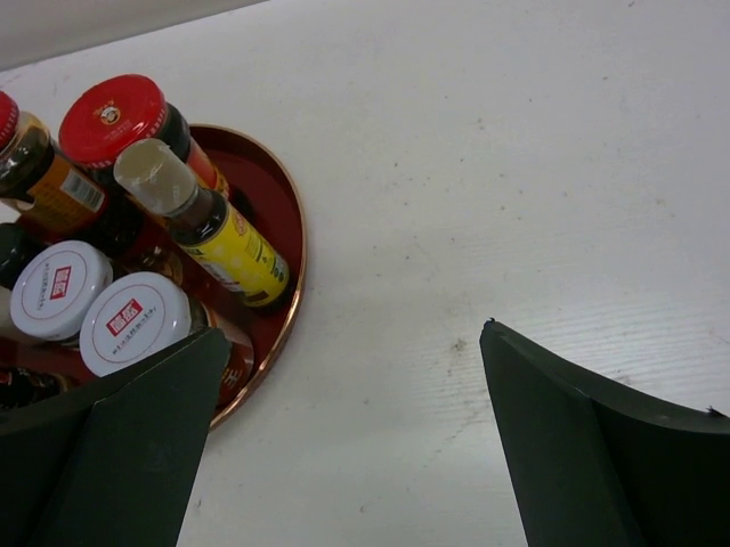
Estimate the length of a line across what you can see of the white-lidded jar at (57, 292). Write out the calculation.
Physical size ≈ 6.0 cm
Opposite edges: (34, 335), (85, 243)
Size in the image = sqrt((85 - 34)^2 + (335 - 243)^2) = 105 px
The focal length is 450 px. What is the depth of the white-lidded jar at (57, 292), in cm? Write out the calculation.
Depth = focal length * physical size / size in the image = 450 * 6.0 / 105 = 25.7 cm
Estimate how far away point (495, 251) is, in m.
0.317
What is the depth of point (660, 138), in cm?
32.6
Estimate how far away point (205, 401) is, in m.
0.130
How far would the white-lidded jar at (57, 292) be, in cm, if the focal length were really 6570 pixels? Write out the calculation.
Depth = focal length * physical size / size in the image = 6570 * 6.0 / 105 = 375.4 cm
